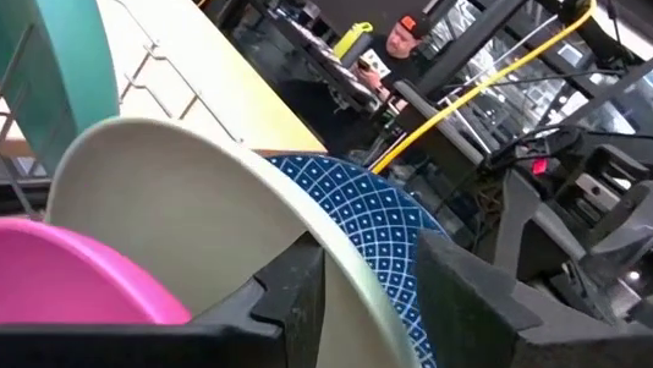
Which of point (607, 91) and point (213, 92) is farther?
point (213, 92)

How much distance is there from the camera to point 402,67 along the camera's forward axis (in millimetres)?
2407

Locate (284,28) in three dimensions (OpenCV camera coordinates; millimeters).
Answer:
(-193, -710, 1790)

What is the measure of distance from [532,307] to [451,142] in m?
0.688

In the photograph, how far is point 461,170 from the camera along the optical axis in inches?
28.14

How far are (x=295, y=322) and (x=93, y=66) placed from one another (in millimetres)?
177

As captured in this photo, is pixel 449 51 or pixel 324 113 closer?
pixel 449 51

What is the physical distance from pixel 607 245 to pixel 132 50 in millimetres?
732

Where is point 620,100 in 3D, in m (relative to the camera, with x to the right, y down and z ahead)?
(0.460, -0.130, 0.616)

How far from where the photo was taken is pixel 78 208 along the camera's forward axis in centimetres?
15.7

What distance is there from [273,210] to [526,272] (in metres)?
0.658

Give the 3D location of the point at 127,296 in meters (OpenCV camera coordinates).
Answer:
(-0.049, 0.028, 0.097)

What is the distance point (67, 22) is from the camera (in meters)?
0.170

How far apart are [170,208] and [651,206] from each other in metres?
0.263

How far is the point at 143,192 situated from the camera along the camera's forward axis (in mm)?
147

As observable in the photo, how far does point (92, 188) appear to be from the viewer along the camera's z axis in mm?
152

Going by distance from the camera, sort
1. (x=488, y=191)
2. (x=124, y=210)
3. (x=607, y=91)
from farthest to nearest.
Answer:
(x=607, y=91) > (x=488, y=191) > (x=124, y=210)

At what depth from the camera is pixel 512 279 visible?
0.072 m

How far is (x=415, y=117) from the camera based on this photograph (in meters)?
0.746

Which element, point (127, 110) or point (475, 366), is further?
point (127, 110)

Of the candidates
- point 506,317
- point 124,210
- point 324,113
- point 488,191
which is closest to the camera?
point 506,317

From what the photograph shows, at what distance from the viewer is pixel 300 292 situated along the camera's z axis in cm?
6.8

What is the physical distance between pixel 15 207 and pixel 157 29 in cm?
63.7
